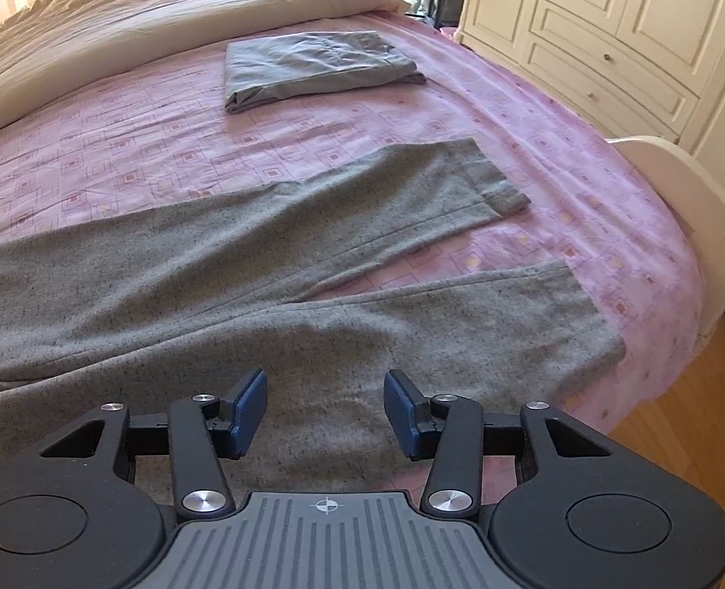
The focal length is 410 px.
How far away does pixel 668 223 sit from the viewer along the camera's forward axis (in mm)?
510

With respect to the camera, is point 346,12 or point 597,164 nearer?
point 597,164

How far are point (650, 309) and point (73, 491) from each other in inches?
20.86

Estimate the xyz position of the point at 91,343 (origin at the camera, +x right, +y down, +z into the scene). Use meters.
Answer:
(-0.248, 0.047, 0.323)

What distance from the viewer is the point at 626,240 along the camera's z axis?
1.531ft

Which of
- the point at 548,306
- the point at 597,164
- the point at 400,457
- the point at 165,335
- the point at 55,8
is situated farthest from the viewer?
the point at 55,8

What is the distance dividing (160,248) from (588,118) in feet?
6.130

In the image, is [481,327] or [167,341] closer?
[167,341]

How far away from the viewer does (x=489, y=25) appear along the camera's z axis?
1809mm

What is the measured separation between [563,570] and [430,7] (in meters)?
2.942

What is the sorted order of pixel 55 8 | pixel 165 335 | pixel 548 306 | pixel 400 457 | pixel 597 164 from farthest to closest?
pixel 55 8 > pixel 597 164 > pixel 548 306 > pixel 165 335 > pixel 400 457

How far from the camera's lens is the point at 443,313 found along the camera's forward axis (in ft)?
1.227

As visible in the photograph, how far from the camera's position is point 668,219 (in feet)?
1.684

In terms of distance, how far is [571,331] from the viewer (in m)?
0.370

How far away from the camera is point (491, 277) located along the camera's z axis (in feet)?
1.310

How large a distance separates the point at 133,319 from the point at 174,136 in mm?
305

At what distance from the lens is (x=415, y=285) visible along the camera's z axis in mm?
386

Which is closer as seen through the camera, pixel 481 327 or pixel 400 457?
pixel 400 457

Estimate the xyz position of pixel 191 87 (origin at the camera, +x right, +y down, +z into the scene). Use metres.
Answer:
(-0.285, -0.352, 0.603)

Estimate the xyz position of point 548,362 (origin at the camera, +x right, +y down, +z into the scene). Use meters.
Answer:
(0.169, 0.061, 0.349)

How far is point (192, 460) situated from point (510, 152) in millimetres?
588

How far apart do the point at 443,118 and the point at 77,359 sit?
57.1 cm

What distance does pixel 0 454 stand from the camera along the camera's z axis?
0.787 ft
